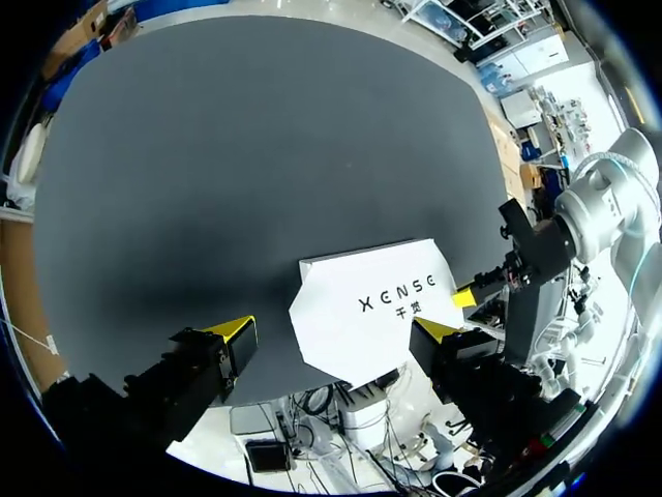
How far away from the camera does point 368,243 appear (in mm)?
311

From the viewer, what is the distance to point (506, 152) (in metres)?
0.994

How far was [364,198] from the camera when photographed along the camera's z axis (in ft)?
1.018

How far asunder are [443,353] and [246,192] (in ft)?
0.840

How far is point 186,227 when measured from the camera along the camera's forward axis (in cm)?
22.0

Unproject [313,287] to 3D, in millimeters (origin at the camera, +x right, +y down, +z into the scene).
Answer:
(-20, 47, 230)

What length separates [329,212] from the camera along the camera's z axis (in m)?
0.290

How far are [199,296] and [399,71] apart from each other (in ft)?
1.846

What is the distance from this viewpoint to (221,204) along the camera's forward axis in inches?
9.35

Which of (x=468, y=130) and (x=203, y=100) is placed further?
(x=468, y=130)

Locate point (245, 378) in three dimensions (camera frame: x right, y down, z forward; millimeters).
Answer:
(-120, 185, 241)

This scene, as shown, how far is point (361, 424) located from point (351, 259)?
104.8 cm

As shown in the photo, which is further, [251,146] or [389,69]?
[389,69]

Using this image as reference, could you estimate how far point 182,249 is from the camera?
21.8 centimetres

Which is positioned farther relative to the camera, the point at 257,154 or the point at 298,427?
the point at 298,427

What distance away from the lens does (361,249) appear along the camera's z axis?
30.7 cm

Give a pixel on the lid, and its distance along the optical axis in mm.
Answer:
[378, 304], 243 mm

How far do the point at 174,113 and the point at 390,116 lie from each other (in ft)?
1.168
